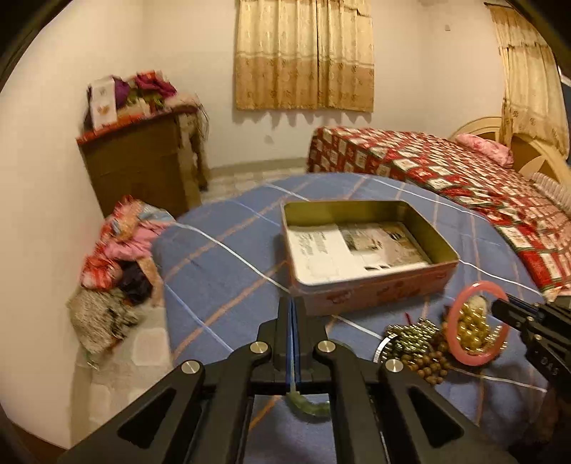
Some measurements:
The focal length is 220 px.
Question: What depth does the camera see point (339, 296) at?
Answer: about 7.5 inches

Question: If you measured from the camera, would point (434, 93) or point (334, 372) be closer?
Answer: point (334, 372)

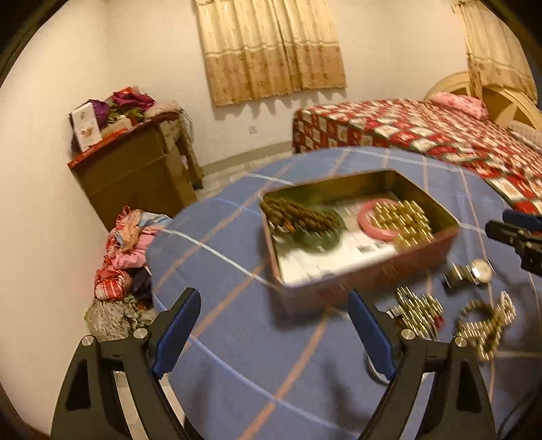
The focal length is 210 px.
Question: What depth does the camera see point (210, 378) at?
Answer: about 5.1 inches

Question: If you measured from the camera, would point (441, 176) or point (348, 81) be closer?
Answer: point (441, 176)

